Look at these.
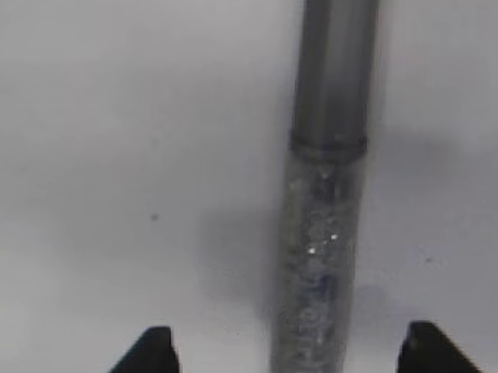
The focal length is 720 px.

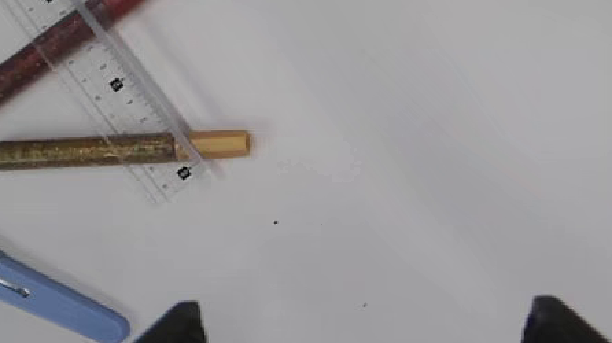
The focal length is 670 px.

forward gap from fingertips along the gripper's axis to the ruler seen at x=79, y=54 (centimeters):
21.4
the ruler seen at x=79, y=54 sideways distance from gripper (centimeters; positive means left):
12.7
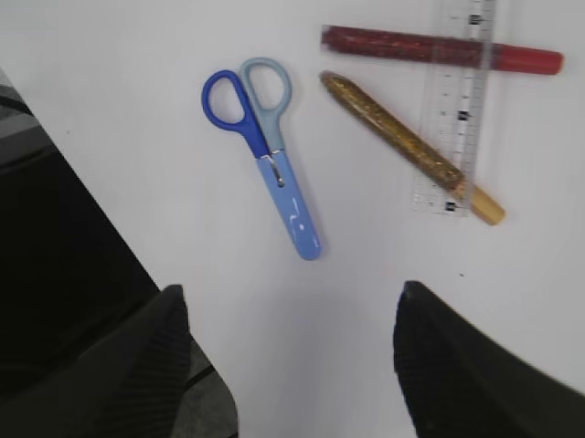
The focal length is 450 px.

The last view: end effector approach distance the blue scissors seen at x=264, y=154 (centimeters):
15.2
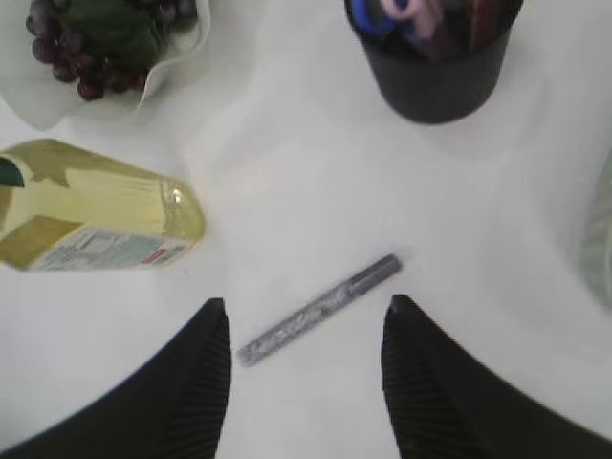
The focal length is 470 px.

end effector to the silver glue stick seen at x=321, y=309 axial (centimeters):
15.2
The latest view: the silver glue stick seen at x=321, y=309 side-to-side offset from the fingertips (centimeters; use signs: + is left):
-1.4
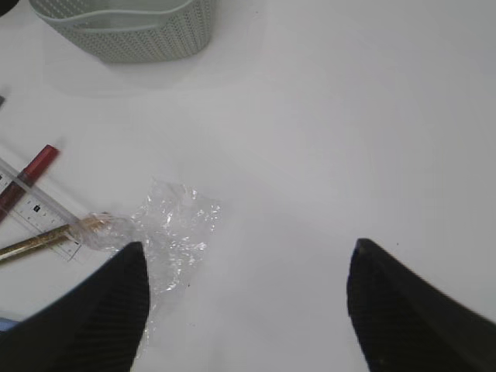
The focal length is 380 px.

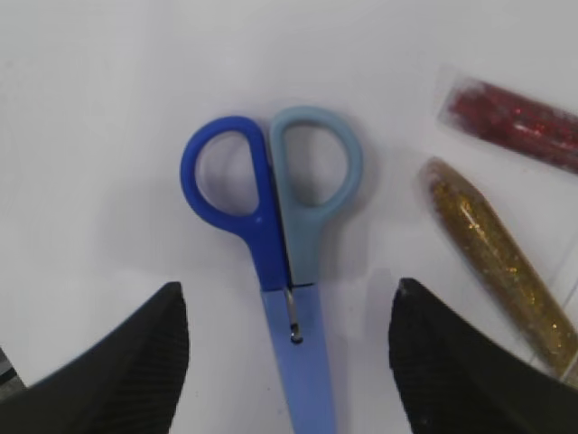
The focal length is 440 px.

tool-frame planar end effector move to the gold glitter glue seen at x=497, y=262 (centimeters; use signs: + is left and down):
(-6.1, -0.4)
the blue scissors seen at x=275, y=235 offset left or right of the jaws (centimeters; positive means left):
0.3
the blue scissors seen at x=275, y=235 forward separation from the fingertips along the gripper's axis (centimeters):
1.9
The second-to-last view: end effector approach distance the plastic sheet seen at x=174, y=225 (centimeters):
20.1
